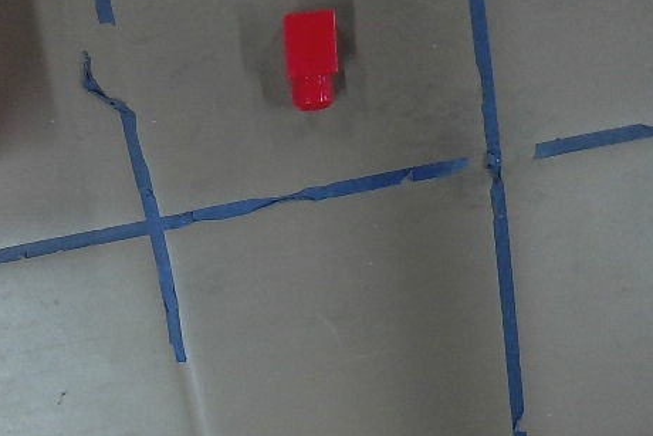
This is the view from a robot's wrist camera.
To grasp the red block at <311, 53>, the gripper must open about 31 mm.
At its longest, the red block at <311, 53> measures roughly 58 mm.
